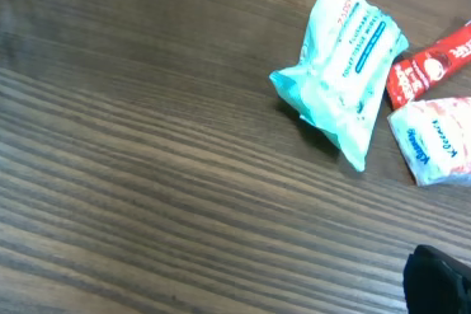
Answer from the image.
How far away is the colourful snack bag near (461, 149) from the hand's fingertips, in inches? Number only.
9.6
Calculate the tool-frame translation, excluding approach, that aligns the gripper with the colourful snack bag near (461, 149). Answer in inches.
6.8 to the right and 2.3 down
